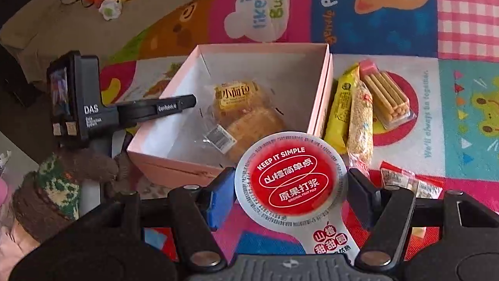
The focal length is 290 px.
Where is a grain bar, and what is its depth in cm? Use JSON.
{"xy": [361, 123], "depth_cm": 31.6}
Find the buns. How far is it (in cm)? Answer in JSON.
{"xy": [245, 111], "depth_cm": 35.4}
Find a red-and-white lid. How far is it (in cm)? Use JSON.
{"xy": [293, 179], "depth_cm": 12.3}
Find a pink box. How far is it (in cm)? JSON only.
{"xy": [326, 72], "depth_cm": 35.0}
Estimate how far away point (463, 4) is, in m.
0.360
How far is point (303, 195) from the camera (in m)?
0.120
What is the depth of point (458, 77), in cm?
35.9
